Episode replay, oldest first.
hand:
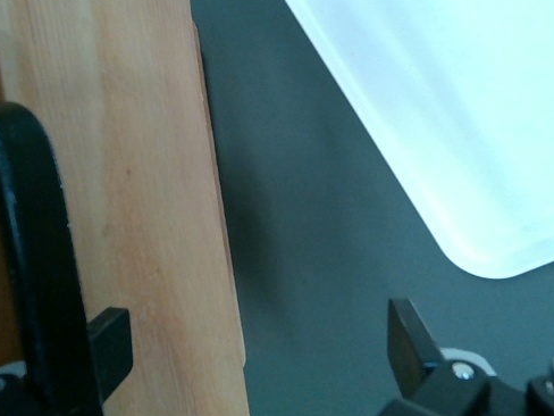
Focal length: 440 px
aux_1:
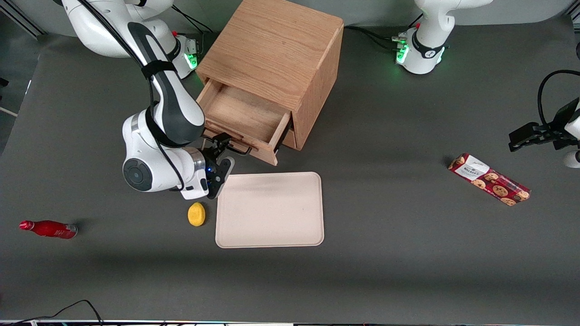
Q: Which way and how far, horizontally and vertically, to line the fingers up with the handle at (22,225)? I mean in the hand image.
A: 2 inches to the left, 2 inches up
